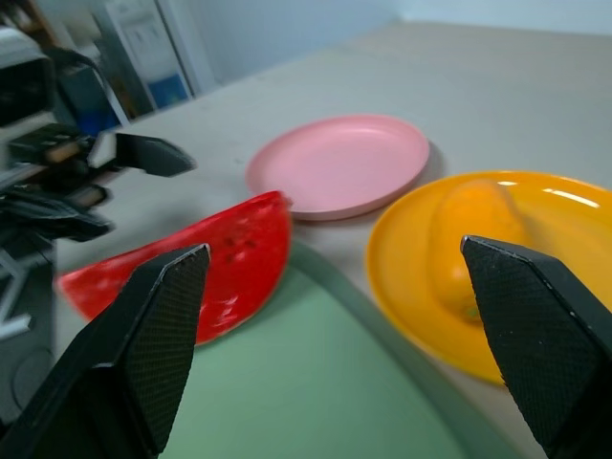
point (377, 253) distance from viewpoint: 28 cm
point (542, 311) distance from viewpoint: 7 cm
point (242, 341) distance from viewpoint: 26 cm
